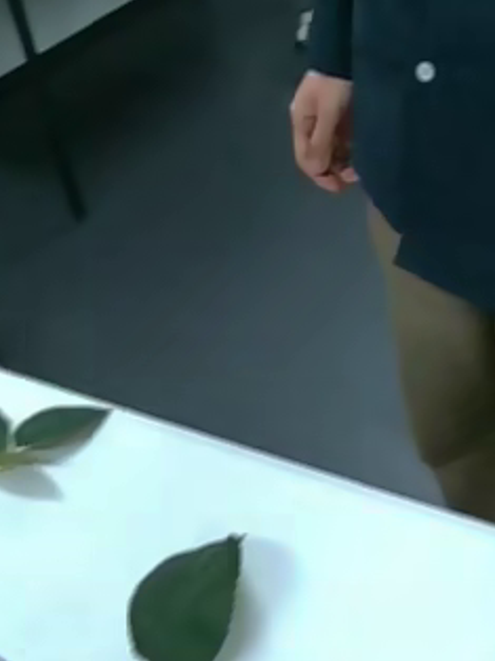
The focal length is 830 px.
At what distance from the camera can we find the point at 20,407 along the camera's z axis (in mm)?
675

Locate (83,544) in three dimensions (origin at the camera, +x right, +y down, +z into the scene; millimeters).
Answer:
(-111, 146, 567)

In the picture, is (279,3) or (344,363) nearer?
(344,363)

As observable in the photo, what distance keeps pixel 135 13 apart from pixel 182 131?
3.259 ft

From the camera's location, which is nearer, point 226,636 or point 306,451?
point 226,636

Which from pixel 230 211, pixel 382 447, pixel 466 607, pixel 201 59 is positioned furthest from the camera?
pixel 201 59

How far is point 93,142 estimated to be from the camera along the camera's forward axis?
2.549m

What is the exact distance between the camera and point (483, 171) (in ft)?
1.624

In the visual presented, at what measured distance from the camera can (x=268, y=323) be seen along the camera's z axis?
1.826 metres

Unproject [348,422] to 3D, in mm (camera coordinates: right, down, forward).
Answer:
(195, 178, 1581)

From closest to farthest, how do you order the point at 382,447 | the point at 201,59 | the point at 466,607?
the point at 466,607, the point at 382,447, the point at 201,59

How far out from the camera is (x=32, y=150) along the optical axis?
2.561 m

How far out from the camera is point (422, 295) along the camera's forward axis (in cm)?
68.6

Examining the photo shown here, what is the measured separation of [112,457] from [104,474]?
0.016 m

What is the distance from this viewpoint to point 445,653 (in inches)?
18.56

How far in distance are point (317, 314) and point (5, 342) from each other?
701 mm

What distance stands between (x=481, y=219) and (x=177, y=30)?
2814mm

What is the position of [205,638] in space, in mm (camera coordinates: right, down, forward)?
(-25, 181, 479)

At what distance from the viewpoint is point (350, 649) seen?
483 millimetres

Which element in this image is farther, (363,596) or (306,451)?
(306,451)

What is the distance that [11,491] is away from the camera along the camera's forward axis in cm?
61.0

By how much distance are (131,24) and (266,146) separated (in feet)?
3.679

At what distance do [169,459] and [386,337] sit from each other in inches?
46.59
